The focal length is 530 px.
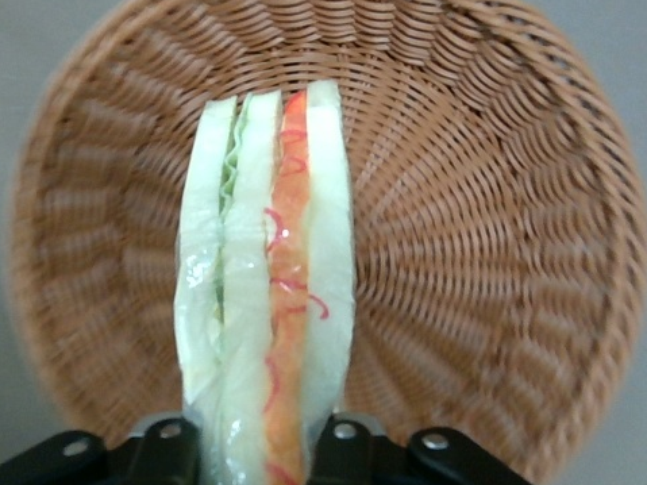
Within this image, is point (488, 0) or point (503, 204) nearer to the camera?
point (488, 0)

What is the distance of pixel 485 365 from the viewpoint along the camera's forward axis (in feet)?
0.93

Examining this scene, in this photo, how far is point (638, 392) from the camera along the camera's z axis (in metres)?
0.30

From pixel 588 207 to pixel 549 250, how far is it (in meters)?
0.03

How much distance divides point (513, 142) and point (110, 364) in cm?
23.7

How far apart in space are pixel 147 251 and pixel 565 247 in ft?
0.70

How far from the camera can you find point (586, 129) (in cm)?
21.8

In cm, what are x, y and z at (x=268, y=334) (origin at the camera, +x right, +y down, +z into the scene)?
(-1.4, 2.3, 13.0)

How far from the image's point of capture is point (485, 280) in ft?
0.91

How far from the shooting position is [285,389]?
0.410 feet

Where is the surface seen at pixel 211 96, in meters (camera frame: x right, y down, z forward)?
(-0.058, -0.076, 0.267)

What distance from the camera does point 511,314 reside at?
27.9 centimetres

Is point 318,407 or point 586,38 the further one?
point 586,38

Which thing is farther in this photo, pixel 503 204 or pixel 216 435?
pixel 503 204

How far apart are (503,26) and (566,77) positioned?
34 millimetres

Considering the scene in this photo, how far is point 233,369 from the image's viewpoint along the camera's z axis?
12.6cm

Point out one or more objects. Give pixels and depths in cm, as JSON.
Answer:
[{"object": "sandwich", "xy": [268, 322], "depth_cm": 13.1}]

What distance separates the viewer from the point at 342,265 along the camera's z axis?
13.9 centimetres
